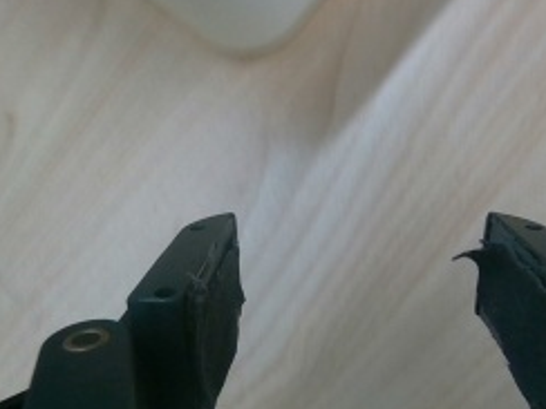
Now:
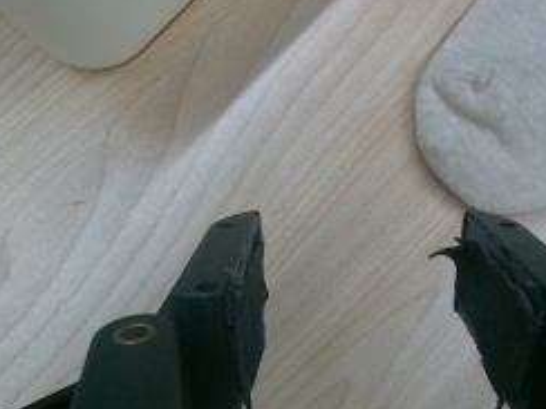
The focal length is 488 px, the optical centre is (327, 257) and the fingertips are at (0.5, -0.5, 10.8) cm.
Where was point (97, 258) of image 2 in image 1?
[265, 239]
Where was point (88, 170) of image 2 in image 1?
[251, 155]
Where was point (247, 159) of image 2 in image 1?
[413, 126]
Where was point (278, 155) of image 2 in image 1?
[449, 118]
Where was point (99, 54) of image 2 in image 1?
[253, 33]
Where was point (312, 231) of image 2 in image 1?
[491, 199]
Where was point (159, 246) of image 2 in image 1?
[327, 226]
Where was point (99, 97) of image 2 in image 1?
[258, 81]
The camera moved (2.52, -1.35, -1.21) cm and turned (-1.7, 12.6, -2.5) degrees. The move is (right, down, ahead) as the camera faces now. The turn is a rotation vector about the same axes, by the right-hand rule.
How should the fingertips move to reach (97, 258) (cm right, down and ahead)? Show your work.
In image 1: (265, 239)
Lens distortion: small
With the camera's turn undone = (265, 239) rotated by (1.7, -12.6, 2.5) degrees = (152, 218)
Disparity in x = 152 - 97 = 55 px
Pixels from centre = 152 - 327 = -175 px
Depth = (focal length * move right - pixels from centre * move ahead) / disparity = (488 * 2.52 - (-175) * (-1.21)) / 55 = (1229.76 - 211.75) / 55 = 1018.01 / 55 = 18.5 cm
Right of the camera = (x - centre x) * depth / focal length = (97 - 327) * 18.5 / 488 = -8.7 cm
Down from the camera = (y - centre y) * depth / focal length = (258 - 257) * 18.5 / 488 = 0.0 cm
From the fingertips = (right, down, depth) - fingertips = (-8.7, 0.0, 18.5) - (0.5, -0.5, 10.8) = (-9.2, 0.5, 7.7) cm
Between the fingers? no
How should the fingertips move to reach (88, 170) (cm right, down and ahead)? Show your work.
In image 1: (251, 155)
Lens distortion: small
With the camera's turn undone = (251, 155) rotated by (1.7, -12.6, 2.5) degrees = (140, 127)
Disparity in x = 140 - 88 = 52 px
Pixels from centre = 140 - 327 = -187 px
Depth = (focal length * move right - pixels from centre * move ahead) / disparity = (488 * 2.52 - (-187) * (-1.21)) / 52 = (1229.76 - 226.27) / 52 = 1003.49 / 52 = 19.3 cm
Right of the camera = (x - centre x) * depth / focal length = (88 - 327) * 19.3 / 488 = -9.5 cm
Down from the camera = (y - centre y) * depth / focal length = (170 - 257) * 19.3 / 488 = -3.4 cm
From the fingertips = (right, down, depth) - fingertips = (-9.5, -3.4, 19.3) - (0.5, -0.5, 10.8) = (-10.0, -2.9, 8.5) cm
Between the fingers? no
